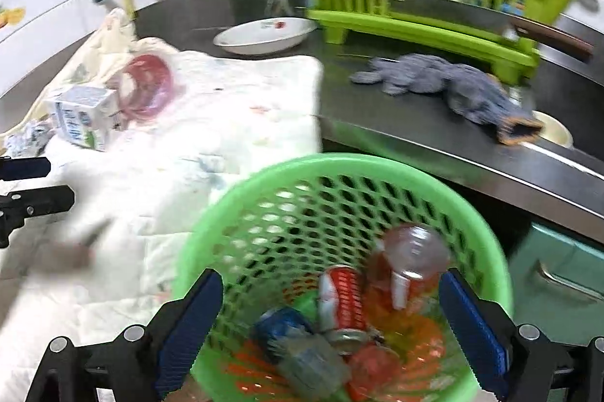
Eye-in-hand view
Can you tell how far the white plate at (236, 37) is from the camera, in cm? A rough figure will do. 50 centimetres from the camera.
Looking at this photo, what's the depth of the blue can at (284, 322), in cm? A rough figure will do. Estimated at 30 centimetres.
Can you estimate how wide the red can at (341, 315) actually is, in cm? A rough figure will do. Something like 6 centimetres.
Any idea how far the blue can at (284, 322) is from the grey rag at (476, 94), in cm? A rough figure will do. It comes to 32 centimetres.
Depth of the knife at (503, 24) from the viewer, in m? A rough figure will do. About 0.30 metres from the camera.
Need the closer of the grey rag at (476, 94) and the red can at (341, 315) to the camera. Should be the grey rag.
